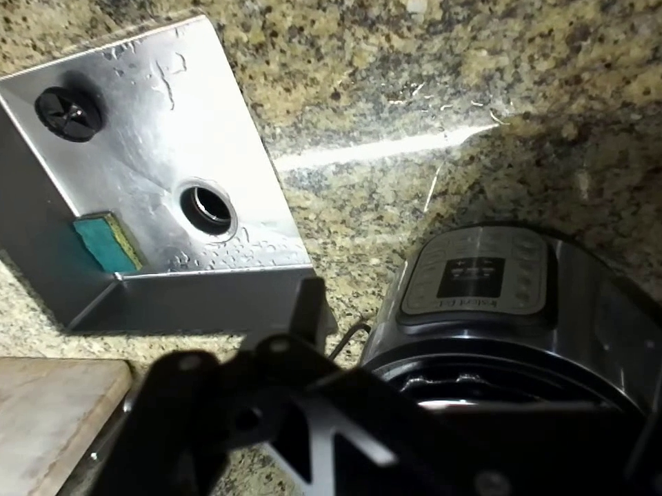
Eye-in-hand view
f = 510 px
Compute the depth of the spot at x=487, y=220 in camera coordinates. Use cm. Leave out the unit.
47.2

Need the closer of the spot at x=232, y=129 and the spot at x=252, y=35 to the camera.
spot at x=252, y=35

What is the distance between the camera and the spot at x=63, y=209? Use cm. Leave out the unit.
90.5

What is the distance between the camera and the spot at x=262, y=297? Use cm. Leave out the unit.
76.5

What's the range from the camera to the spot at x=58, y=25? Use cm. Leave out the unit.
52.3

